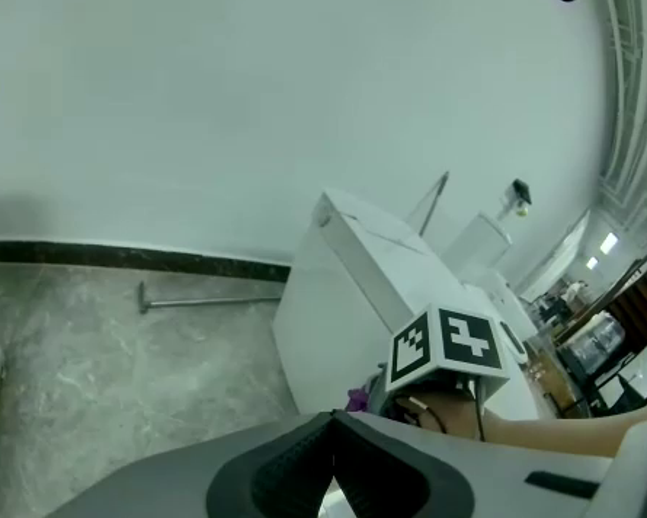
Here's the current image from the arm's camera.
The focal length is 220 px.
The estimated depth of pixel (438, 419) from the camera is 12.7 centimeters.
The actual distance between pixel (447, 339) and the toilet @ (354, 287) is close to 27.4 centimeters.
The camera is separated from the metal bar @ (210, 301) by 72.0 centimeters.
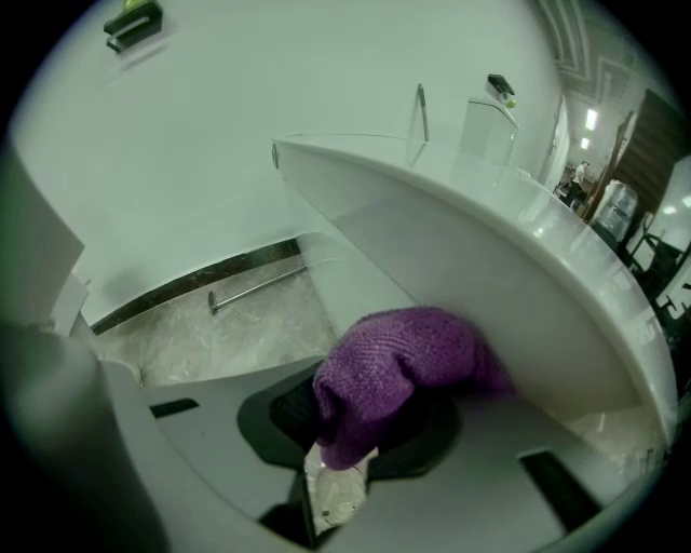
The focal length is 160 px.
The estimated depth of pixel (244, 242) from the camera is 63.6 centimeters.
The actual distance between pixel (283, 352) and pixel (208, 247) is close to 54.1 centimeters.
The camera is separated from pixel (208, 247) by 56.7 centimeters.
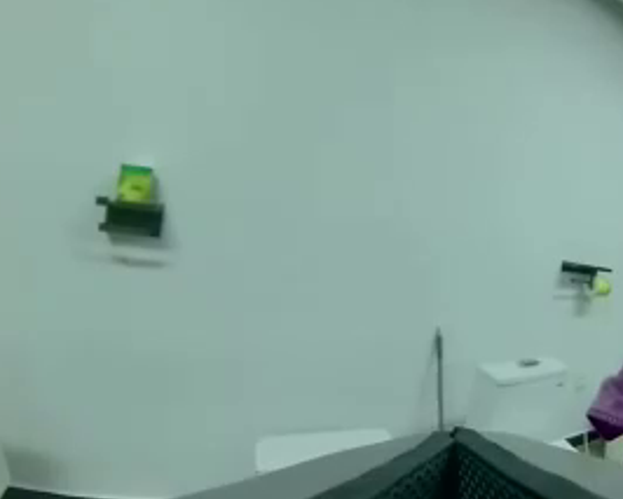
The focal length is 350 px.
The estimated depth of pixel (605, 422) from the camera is 13.9 centimeters.
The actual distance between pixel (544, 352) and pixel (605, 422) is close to 157.9 centimeters.
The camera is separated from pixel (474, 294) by 127.0 centimeters.
